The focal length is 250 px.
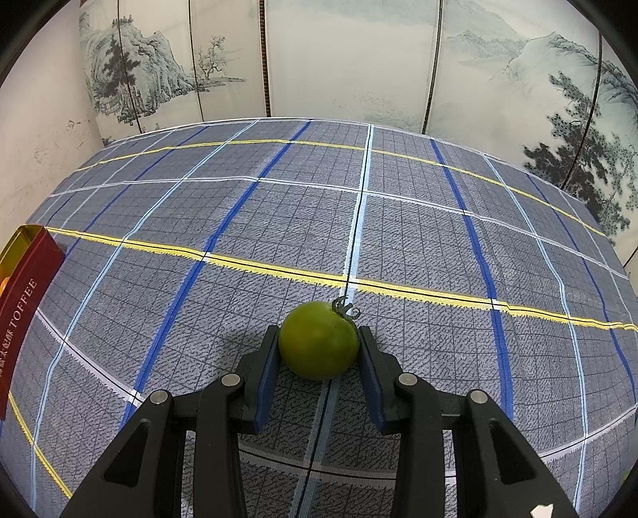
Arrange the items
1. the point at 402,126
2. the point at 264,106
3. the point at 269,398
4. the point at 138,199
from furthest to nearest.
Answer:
the point at 264,106 → the point at 402,126 → the point at 138,199 → the point at 269,398

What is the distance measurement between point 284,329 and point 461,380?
0.10 meters

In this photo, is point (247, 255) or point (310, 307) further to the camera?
point (247, 255)

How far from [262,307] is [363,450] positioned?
0.10 meters

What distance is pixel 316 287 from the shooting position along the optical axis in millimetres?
149

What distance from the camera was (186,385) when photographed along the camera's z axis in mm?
107

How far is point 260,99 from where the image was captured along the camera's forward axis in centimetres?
65.9

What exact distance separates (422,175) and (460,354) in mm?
207

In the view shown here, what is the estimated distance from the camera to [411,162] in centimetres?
26.7

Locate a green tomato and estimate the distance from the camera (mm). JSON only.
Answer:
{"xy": [318, 345], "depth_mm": 96}

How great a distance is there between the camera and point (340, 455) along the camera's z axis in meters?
0.09

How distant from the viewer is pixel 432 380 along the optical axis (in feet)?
0.36

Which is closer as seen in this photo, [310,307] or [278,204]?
[310,307]

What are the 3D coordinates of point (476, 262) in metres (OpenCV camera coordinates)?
(0.124, -0.006, 0.162)

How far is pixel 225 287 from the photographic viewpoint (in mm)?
148

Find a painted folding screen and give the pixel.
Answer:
(351, 60)

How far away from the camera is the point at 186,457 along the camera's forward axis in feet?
0.27

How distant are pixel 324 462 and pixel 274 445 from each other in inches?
0.95

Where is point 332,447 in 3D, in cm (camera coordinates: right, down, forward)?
(0.7, 8.1, 9.1)
